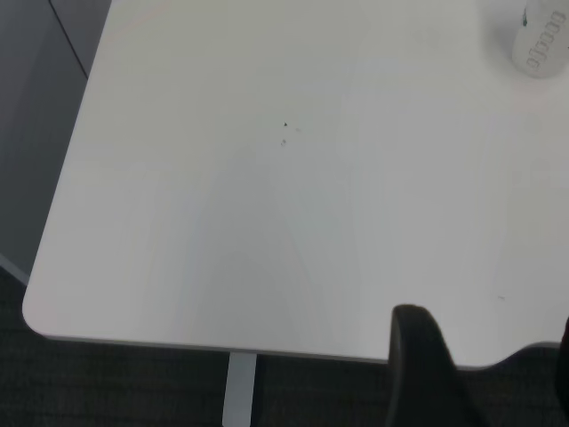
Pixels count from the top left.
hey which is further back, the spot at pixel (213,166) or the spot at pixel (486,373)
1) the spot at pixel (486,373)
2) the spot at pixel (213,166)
1)
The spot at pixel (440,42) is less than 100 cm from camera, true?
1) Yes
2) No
1)
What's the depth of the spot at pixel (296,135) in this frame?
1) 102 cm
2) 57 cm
2)
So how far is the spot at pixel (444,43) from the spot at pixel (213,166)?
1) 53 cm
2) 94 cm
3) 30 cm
3)
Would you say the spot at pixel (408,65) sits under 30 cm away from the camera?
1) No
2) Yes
1)
